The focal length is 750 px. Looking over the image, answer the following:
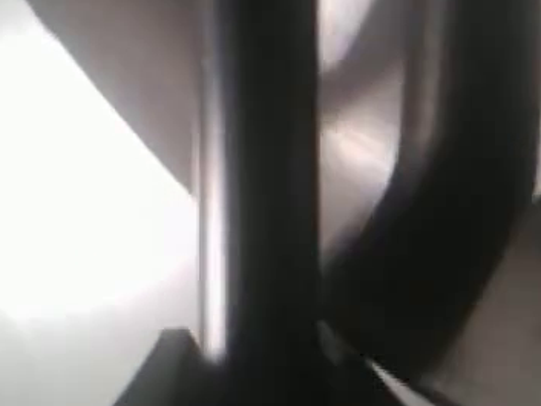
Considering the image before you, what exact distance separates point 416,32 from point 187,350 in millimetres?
52

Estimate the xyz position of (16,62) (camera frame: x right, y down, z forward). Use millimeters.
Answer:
(-63, -35, 185)

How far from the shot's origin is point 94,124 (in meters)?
0.17

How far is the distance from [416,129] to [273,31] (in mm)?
23

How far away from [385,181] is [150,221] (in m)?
0.08

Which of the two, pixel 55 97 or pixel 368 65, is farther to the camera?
pixel 55 97

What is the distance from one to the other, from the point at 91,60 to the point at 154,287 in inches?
2.32

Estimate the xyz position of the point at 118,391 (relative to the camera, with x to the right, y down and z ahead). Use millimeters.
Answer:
(-49, 61, 242)

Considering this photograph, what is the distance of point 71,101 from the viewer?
0.564 ft

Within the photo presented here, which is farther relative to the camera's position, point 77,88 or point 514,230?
point 77,88

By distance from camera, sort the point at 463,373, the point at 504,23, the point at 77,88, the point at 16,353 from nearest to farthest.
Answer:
the point at 504,23
the point at 463,373
the point at 77,88
the point at 16,353

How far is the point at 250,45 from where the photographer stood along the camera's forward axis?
91 millimetres

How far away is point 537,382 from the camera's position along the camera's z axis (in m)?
0.10

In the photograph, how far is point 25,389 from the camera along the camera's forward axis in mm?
336

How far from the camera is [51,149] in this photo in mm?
193

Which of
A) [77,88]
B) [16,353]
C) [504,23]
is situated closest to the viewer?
[504,23]

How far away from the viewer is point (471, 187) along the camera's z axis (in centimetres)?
9.7

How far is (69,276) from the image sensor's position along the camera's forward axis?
8.92 inches

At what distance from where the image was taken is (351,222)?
0.12 meters

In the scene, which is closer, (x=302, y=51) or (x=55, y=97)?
(x=302, y=51)

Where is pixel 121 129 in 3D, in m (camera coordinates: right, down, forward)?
(-0.032, -0.016, 0.160)

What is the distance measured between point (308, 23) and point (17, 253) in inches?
7.52
